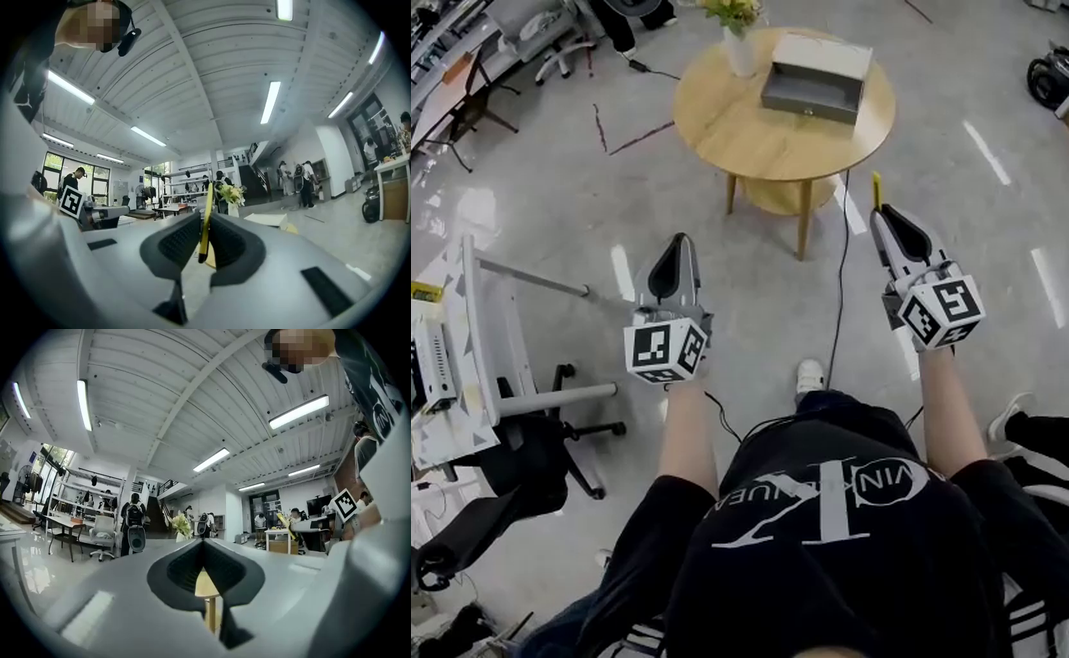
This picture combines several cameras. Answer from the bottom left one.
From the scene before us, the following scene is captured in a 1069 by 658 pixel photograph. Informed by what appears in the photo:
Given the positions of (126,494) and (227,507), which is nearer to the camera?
(126,494)

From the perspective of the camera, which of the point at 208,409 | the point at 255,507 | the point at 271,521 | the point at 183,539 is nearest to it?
the point at 183,539

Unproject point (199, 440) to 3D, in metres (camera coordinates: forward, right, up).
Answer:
(2.373, -0.118, 1.375)

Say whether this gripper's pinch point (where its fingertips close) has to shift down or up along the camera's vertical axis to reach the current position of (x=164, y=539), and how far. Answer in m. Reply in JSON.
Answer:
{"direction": "down", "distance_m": 1.850}

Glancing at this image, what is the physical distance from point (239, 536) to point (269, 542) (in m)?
2.538

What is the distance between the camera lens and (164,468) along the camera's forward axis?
3.804 meters

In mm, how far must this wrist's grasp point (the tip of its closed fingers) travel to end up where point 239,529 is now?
5492

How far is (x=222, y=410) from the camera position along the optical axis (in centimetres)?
159.0

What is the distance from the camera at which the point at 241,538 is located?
4288mm

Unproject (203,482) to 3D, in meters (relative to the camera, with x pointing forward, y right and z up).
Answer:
(4.993, -0.033, 0.503)

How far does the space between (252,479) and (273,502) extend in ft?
6.770

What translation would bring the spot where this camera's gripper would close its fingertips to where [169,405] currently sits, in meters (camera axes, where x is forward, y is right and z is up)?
(1.348, -0.682, 1.733)

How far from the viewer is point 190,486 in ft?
15.838

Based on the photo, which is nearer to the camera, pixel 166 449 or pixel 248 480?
pixel 166 449

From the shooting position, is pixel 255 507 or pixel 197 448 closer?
pixel 197 448

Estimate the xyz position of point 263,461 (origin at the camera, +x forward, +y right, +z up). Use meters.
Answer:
(3.103, 2.162, 1.120)

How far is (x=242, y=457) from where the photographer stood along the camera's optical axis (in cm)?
272.2

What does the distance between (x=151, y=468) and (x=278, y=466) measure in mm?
5072

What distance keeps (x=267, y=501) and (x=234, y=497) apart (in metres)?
2.156

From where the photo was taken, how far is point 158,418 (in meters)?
1.712

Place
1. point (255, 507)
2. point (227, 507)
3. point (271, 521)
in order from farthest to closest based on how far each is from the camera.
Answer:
point (255, 507), point (227, 507), point (271, 521)

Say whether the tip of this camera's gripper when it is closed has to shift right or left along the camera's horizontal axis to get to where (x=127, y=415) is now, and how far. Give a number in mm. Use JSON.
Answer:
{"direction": "left", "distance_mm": 1687}

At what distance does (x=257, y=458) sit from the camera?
3000 millimetres

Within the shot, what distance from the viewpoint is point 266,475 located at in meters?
4.062

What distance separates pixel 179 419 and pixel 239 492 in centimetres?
492.6

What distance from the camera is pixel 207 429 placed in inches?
80.27

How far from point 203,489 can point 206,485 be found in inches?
25.20
